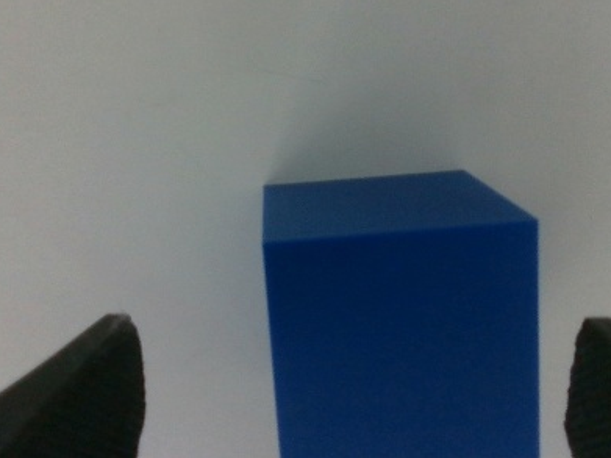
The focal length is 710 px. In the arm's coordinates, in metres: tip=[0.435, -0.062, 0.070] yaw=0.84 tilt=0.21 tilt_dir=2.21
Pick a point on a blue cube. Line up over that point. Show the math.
Blue cube: at (402, 310)
Spot straight below the gripper: (353, 338)
Offset right in the image ≈ 0.009 m
Offset up in the image ≈ 0.005 m
Image right, in the arm's axes = (cos(yaw), sin(yaw)) = (cos(0.84), sin(0.84)) = (0.667, 0.745)
Image up, in the arm's axes = (-sin(yaw), cos(yaw)) = (-0.745, 0.667)
Move = offset right × image right + offset up × image up = 0.009 × (0.667, 0.745) + 0.005 × (-0.745, 0.667) = (0.002, 0.010) m
Target = tip + move = (0.435, -0.062) + (0.002, 0.010) = (0.437, -0.052) m
Length of the move = √(0.002² + 0.010²) = 0.010 m
Lined up before the move (within 0.02 m)? 0.010 < 0.02, so yes
